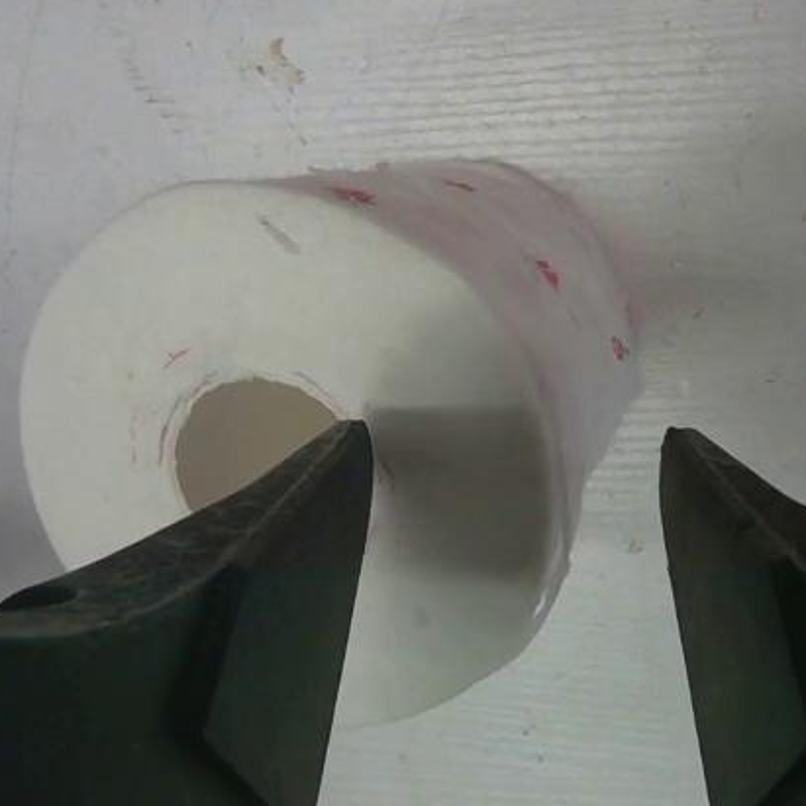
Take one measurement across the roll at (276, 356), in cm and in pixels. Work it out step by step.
Physical span ≈ 10.4 cm
Edges: (87, 247), (574, 530)
Span in pixels = √((574 − 87)² + (530 − 247)²) = 563 px
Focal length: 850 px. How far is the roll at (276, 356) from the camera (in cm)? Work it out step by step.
Distance from the camera = focal length × physical span / span in pixels = 850 × 10.4 / 563 = 15.7 cm
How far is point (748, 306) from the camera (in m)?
0.248
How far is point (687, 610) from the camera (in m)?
0.125
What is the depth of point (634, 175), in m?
0.246
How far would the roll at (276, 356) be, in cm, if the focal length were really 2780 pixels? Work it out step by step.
Distance from the camera = focal length × physical span / span in pixels = 2780 × 10.4 / 563 = 51.4 cm
